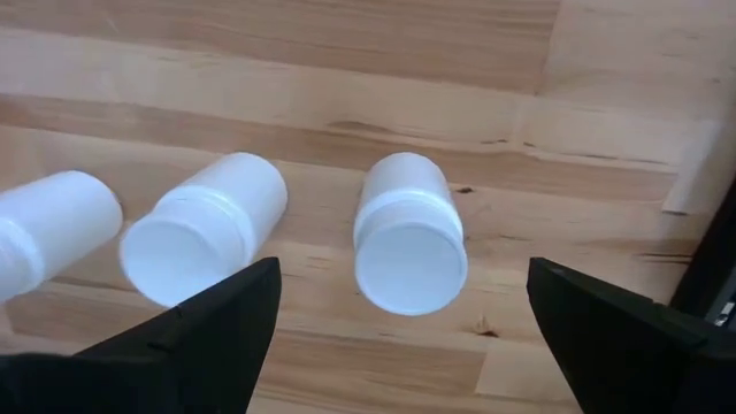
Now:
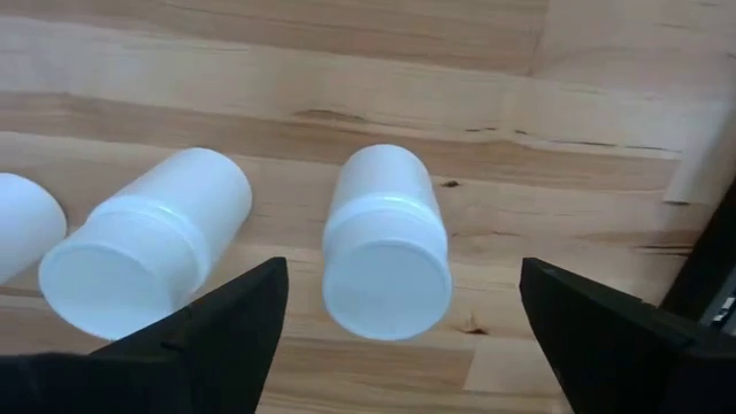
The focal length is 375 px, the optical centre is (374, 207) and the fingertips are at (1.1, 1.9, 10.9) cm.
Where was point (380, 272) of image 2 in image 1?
[405, 251]
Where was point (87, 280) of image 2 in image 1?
[161, 252]
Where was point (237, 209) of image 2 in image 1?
[276, 205]
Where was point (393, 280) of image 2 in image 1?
[417, 258]
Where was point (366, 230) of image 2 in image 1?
[392, 215]
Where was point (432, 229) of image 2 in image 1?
[450, 218]
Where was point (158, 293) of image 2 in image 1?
[218, 264]
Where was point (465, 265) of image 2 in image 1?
[476, 266]
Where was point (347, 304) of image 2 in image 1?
[376, 278]
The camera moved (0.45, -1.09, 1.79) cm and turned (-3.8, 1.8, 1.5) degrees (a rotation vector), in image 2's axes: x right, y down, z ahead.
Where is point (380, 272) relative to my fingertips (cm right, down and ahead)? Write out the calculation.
Same point in image 1: (405, 251)
Lens distortion: small
Corrected for the turn = (405, 251) rotated by (3.8, -1.8, -1.5) degrees = (394, 225)
Disparity in y = 225 - 272 = -47 px
Pixels from centre = 225 - 207 = 18 px
Depth = (focal length * move down - pixels from centre * move ahead) / disparity = (375 * (-1.09) - 18 * 1.79) / (-47) = (-408.75 - 32.22) / (-47) = -440.97 / (-47) = 9.4 cm
Right of the camera = (x - centre x) * depth / focal length = (380 - 374) * 9.4 / 375 = 0.2 cm
Down from the camera = (y - centre y) * depth / focal length = (272 - 207) * 9.4 / 375 = 1.6 cm
Offset = (right, down, depth) - fingertips = (0.2, 1.6, 9.4) - (1.1, 1.9, 10.9) = (-0.9, -0.3, -1.5) cm
Is that point where the fingertips would close? yes
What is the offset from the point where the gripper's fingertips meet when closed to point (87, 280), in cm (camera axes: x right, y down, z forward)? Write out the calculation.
Same point in image 1: (161, 252)
Lens distortion: small
Corrected for the turn = (161, 252) rotated by (3.8, -1.8, -1.5) degrees = (147, 233)
Disparity in x = 147 - 87 = 60 px
Pixels from centre = 147 - 374 = -227 px
Depth = (focal length * move right - pixels from centre * move ahead) / disparity = (375 * 0.45 - (-227) * 1.79) / 60 = (168.75 - (-406.33)) / 60 = 575.08 / 60 = 9.6 cm
Right of the camera = (x - centre x) * depth / focal length = (87 - 374) * 9.6 / 375 = -7.3 cm
Down from the camera = (y - centre y) * depth / focal length = (280 - 207) * 9.6 / 375 = 1.9 cm
Offset = (right, down, depth) - fingertips = (-7.3, 1.9, 9.6) - (1.1, 1.9, 10.9) = (-8.4, 0.0, -1.3) cm
Is that point where the fingertips would close? no
